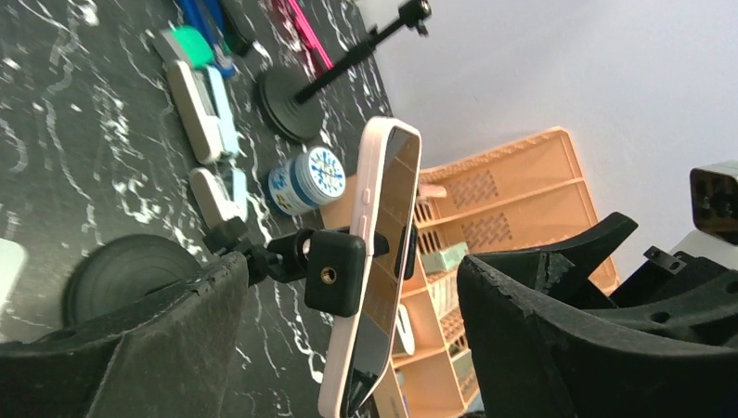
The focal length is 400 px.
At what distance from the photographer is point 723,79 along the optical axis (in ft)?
1.805

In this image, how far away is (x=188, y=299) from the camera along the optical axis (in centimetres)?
9.7

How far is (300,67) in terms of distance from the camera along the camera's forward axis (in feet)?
1.967

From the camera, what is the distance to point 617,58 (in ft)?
2.016

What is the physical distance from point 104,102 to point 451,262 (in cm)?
52.6

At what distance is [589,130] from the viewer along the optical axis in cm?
64.2

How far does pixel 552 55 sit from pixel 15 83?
0.695 m

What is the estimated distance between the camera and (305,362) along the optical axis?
442 mm

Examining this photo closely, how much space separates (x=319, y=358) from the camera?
1.507ft

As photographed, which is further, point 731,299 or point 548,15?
point 548,15

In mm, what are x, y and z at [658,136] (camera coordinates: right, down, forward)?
(422, -106, 593)

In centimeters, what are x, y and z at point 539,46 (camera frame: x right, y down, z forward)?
(28.3, -26.9, 67.4)

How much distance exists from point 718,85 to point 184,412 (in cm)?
72.5

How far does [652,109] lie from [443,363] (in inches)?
18.76

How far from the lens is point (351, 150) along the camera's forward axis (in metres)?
0.641

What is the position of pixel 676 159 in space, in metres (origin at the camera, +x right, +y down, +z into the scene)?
(0.441, -0.071, 0.584)

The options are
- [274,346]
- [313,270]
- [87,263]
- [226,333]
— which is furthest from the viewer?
[274,346]

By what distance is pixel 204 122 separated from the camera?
15.51 inches

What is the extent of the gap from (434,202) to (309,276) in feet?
1.995

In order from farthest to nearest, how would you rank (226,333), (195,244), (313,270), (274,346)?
(274,346) → (195,244) → (313,270) → (226,333)

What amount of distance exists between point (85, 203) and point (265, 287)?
186 millimetres

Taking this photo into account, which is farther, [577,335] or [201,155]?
[201,155]

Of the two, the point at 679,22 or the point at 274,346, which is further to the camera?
the point at 679,22
